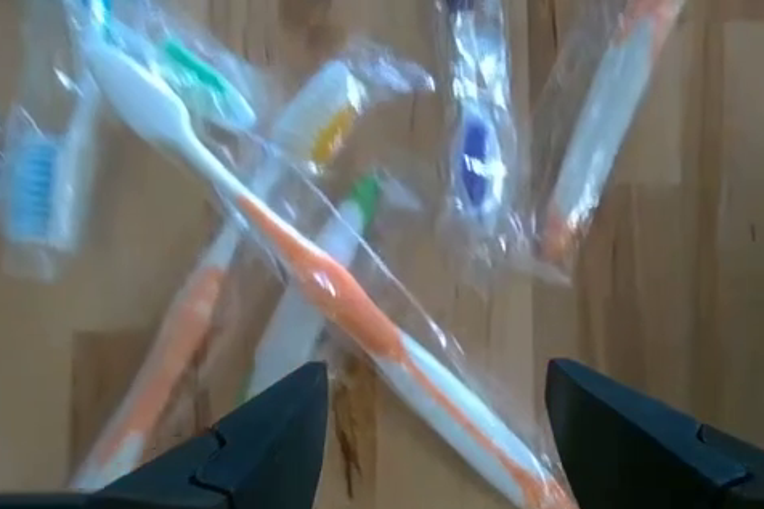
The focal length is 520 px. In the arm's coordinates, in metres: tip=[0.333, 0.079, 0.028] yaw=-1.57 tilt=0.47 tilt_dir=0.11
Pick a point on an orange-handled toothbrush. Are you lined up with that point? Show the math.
Orange-handled toothbrush: at (355, 313)
Spot straight below the gripper: (444, 370)
Gap right in the image ≈ -0.023 m
Gap up in the image ≈ 0.014 m
Image right, in the arm's axes = (cos(yaw), sin(yaw)) = (cos(-1.57), sin(-1.57)) = (0.001, -1.000)
Image up, in the arm's axes = (-sin(yaw), cos(yaw)) = (1.000, 0.001)
Move = gap right · image right + gap up · image up = -0.023 · (0.001, -1.000) + 0.014 · (1.000, 0.001) = (0.014, 0.023) m
New position = tip + move = (0.333, 0.079) + (0.014, 0.023) = (0.347, 0.102) m
Length of the move = √(0.014² + 0.023²) = 0.027 m
Lined up (within 0.02 m)? 0.027 ≥ 0.02, so no
